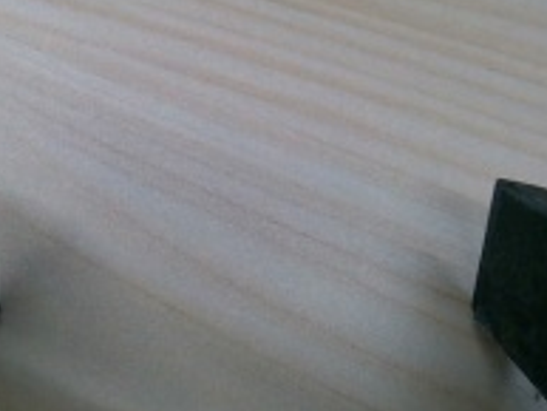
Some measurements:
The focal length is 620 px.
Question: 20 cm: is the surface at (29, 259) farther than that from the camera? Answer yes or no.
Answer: no

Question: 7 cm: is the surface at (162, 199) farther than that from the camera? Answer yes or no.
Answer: yes

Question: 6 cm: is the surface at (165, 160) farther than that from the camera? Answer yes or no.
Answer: yes

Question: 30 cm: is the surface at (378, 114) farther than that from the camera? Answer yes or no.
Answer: no

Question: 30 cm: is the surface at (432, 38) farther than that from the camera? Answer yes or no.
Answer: no

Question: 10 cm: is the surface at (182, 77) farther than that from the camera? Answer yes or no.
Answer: yes

